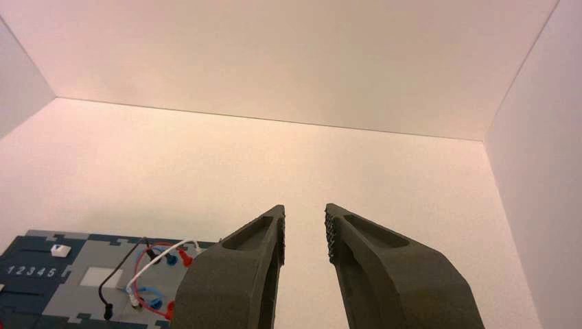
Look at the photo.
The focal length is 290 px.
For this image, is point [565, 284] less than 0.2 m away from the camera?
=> no
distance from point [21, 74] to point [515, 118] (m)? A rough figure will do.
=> about 1.12 m
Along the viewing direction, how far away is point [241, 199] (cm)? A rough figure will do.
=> about 55 cm
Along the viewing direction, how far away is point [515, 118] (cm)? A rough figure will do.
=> about 52 cm
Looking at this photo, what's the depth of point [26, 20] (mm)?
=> about 673 mm
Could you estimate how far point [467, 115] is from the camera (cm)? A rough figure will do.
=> about 60 cm
